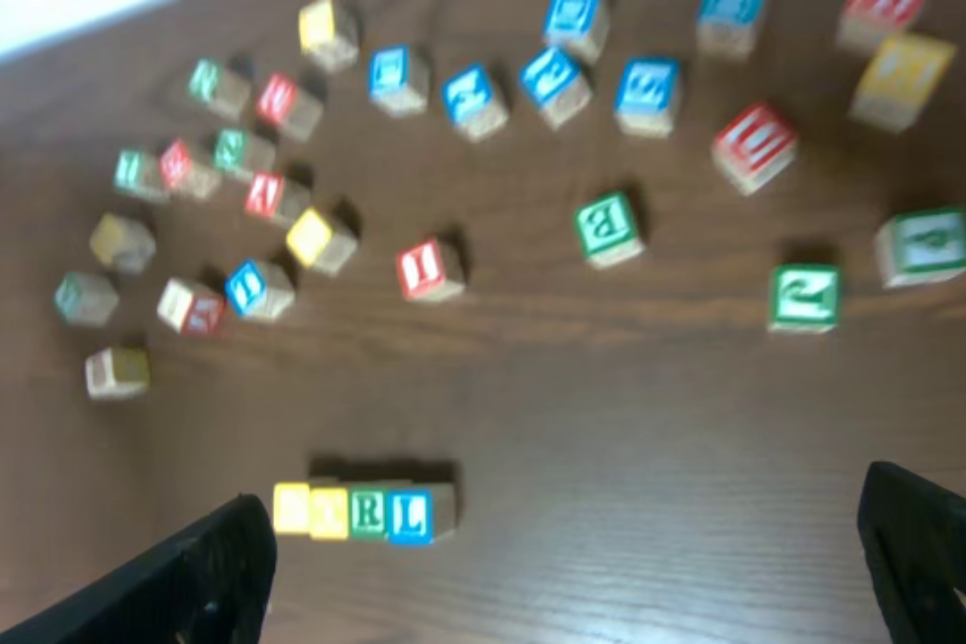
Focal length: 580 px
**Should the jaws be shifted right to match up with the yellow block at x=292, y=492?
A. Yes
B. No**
B

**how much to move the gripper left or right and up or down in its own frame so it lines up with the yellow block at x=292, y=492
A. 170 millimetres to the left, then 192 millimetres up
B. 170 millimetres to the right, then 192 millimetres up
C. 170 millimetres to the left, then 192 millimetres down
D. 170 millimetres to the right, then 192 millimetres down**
C

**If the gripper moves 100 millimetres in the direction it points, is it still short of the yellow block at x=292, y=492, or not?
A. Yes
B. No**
A

